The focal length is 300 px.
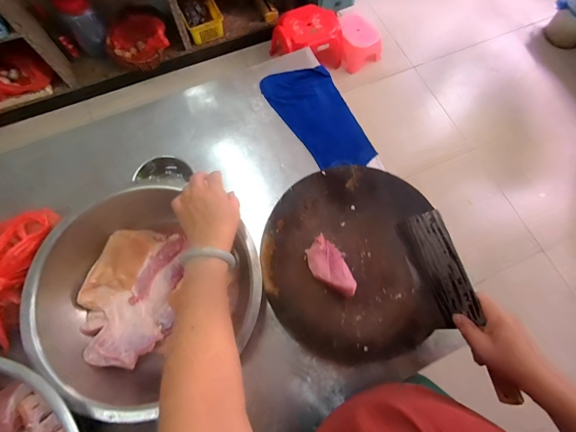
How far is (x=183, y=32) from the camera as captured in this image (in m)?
1.68

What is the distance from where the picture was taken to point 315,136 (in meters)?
0.72

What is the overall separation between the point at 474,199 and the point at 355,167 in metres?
1.61

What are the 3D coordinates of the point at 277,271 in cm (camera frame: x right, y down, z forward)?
(-2.1, 10.7, 57.3)

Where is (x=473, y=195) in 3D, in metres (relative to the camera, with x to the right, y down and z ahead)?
(1.173, -0.132, 1.899)

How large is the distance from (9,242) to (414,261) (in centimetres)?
71.8

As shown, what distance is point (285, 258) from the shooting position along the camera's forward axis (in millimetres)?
585

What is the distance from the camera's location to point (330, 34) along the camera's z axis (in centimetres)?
178.7

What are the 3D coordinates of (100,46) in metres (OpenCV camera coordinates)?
(-1.046, -0.946, 1.673)

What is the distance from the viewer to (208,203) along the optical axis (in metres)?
0.42

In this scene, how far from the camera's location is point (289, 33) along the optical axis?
1691mm

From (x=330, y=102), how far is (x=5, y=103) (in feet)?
6.02

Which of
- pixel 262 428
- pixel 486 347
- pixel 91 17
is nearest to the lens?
pixel 486 347

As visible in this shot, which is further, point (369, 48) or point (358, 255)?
point (369, 48)

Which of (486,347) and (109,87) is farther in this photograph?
(109,87)

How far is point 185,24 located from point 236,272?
1.66 meters

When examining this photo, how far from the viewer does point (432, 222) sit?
0.48m

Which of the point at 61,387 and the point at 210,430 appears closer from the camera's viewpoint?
the point at 210,430

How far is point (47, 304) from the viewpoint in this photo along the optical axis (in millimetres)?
496

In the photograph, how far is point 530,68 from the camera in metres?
2.15

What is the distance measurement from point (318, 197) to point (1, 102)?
1907 millimetres

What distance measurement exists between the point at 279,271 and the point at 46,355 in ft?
1.28

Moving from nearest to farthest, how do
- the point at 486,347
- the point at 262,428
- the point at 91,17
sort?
the point at 486,347, the point at 262,428, the point at 91,17
